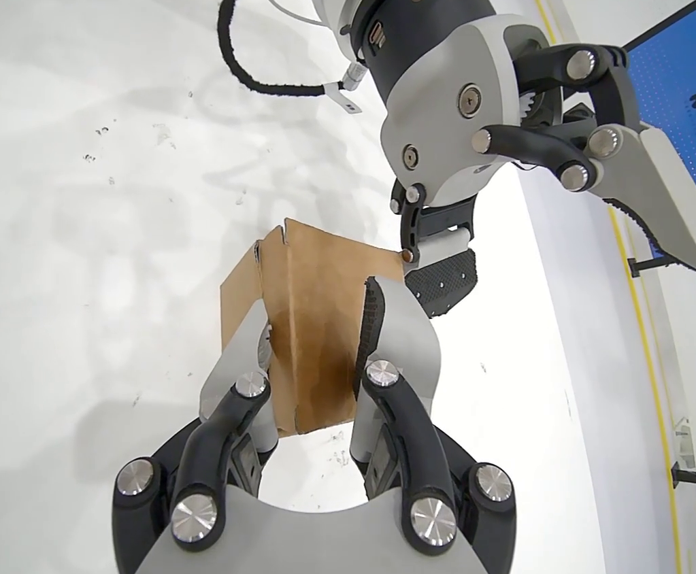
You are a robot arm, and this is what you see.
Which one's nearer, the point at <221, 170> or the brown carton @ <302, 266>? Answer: the brown carton @ <302, 266>
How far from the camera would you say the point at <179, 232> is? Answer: approx. 20.5 cm
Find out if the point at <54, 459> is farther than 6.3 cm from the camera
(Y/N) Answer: Y
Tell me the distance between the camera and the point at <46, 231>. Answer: approx. 17.0 cm
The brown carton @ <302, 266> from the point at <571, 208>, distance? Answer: approx. 217.4 cm
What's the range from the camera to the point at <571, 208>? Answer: approx. 186.1 cm
